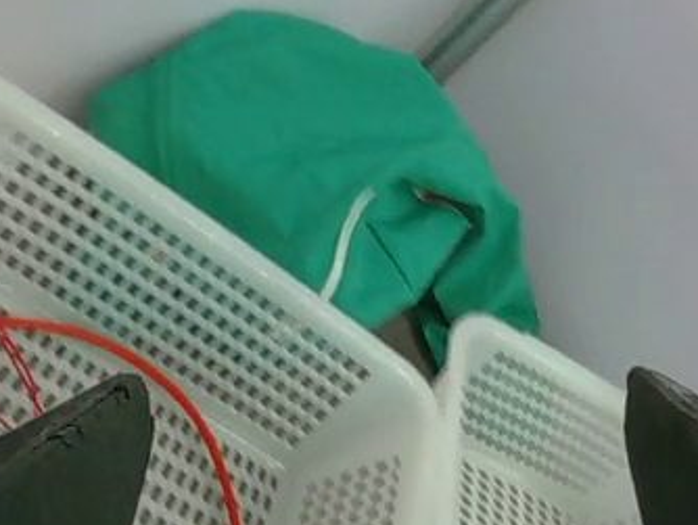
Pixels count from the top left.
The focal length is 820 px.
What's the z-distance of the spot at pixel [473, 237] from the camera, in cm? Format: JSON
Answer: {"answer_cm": 59.7}
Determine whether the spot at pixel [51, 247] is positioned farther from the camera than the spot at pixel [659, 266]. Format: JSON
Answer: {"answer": false}
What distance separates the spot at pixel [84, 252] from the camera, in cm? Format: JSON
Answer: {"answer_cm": 46.2}
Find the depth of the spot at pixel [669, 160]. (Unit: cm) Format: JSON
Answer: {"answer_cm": 63.2}
